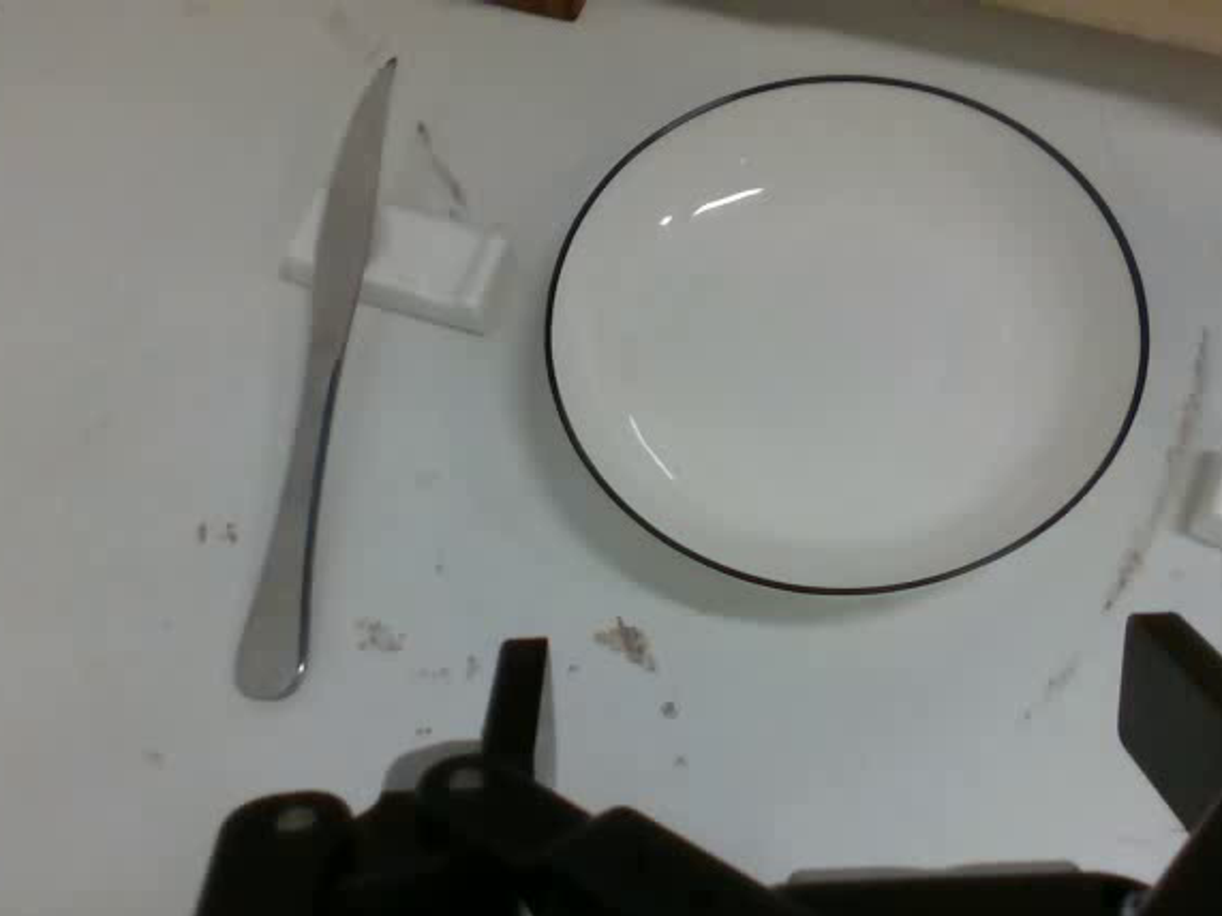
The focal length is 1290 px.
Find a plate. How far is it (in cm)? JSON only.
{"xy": [846, 337], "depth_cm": 42.8}
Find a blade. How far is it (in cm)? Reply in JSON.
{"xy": [352, 202], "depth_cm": 46.0}
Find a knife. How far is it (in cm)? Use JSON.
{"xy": [270, 662], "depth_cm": 40.1}
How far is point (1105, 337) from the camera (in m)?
0.409
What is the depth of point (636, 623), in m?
0.399
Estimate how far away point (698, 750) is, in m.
0.383
